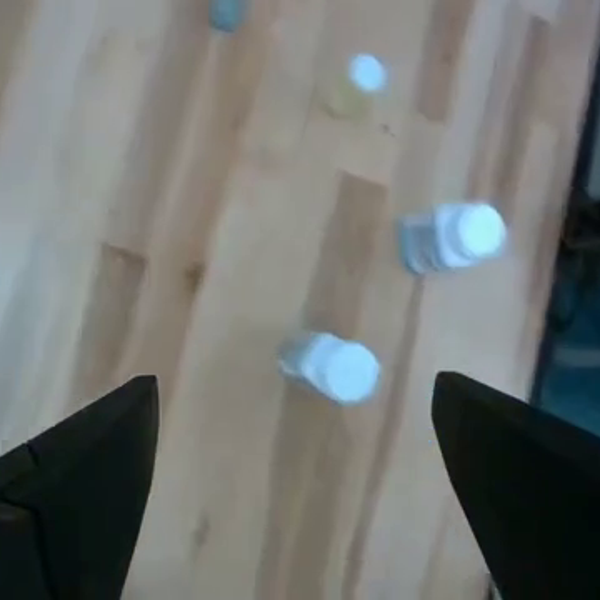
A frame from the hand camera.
Input: Estimate how far the round white cap at (347, 377) sits to the left or right of the gripper tips. In meters, please.
Output: 0.056 metres right
Input: How far forward is the round white cap at (347, 377), measured from the fingertips along where the gripper points (meters)?
Output: 0.228 metres
Input: what's the forward distance to the white bottle at (450, 239) from the fingertips along the tool axis
In meters, please.
Output: 0.300 metres
Input: The white bottle at (450, 239) is on the left or the right of the end effector?
Output: Right
